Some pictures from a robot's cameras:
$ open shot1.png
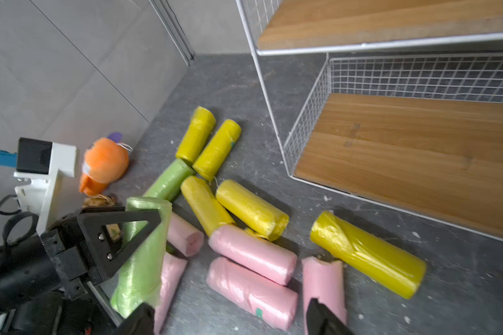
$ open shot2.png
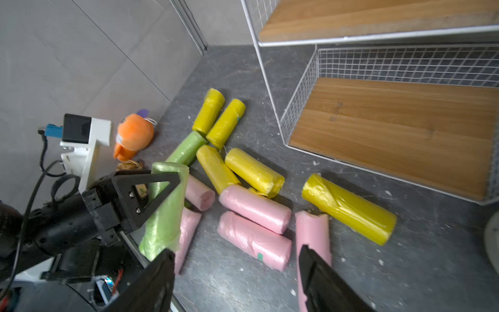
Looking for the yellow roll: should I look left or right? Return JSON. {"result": "right"}
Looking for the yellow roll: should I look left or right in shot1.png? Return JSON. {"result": "right"}
